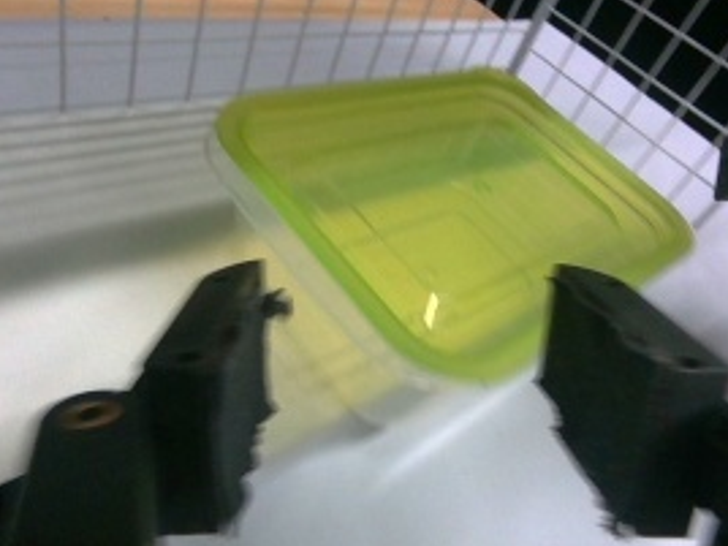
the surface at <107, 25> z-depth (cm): 27.8
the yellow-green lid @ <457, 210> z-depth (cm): 21.1
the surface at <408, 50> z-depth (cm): 37.8
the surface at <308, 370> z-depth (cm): 18.0
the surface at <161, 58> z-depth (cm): 27.1
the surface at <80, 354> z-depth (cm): 15.7
